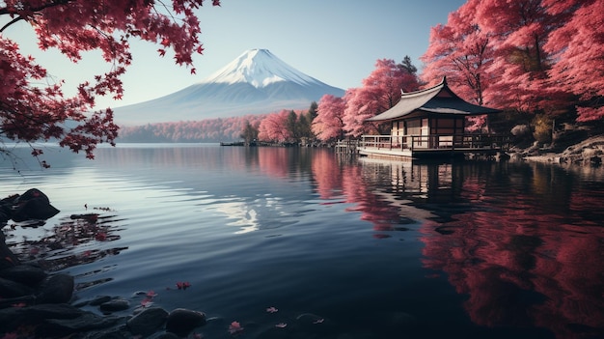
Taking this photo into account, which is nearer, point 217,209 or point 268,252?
point 268,252

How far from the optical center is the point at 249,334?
10.2 ft

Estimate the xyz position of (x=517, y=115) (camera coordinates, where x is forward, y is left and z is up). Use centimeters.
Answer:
(2853, -1927, 483)

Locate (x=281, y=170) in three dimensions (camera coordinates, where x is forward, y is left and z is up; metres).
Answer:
(20.91, 1.36, -0.06)

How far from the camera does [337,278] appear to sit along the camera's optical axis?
14.2 feet

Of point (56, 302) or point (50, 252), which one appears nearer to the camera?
point (56, 302)

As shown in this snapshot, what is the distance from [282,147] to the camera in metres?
69.2

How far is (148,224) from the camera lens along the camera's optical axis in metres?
7.83

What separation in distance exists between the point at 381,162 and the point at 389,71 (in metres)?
18.8

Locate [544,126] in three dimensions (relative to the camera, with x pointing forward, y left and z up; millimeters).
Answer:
(24312, -18476, 3306)

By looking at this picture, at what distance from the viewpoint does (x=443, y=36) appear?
28875 mm

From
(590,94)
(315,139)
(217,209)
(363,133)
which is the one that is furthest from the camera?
(315,139)

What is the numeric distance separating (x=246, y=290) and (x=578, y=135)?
28.1 meters

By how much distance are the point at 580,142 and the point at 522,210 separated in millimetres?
19729

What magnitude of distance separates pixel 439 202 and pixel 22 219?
38.6 ft

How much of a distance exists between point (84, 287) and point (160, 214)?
476 centimetres

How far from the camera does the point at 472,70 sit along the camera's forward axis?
1107 inches

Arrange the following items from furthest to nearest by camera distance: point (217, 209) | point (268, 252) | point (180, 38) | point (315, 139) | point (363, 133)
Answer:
1. point (315, 139)
2. point (363, 133)
3. point (217, 209)
4. point (268, 252)
5. point (180, 38)

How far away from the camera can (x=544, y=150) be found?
2334cm

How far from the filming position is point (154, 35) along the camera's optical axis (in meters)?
4.60

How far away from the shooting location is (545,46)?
20.0 metres

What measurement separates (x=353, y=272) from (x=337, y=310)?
106 centimetres

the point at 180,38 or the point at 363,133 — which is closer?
the point at 180,38
